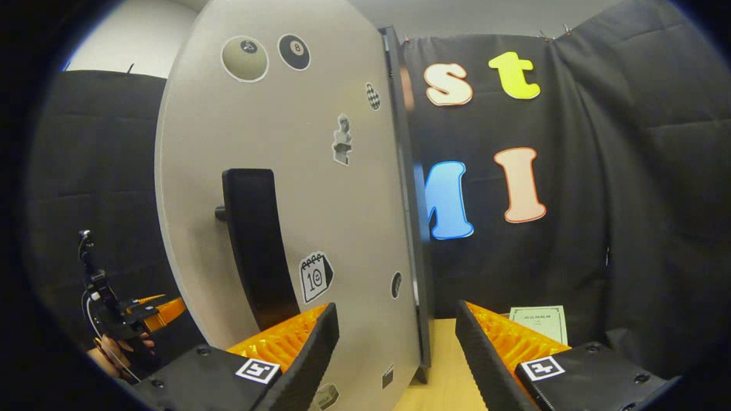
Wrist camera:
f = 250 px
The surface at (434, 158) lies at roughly 766 mm from the camera.
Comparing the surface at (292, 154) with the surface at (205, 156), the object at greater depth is the surface at (292, 154).
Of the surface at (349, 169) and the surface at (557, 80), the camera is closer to the surface at (349, 169).
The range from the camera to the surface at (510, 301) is 671 mm.
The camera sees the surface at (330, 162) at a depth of 240 mm.
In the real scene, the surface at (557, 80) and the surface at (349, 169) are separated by 900 mm, point to point.
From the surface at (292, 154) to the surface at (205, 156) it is 79 mm.
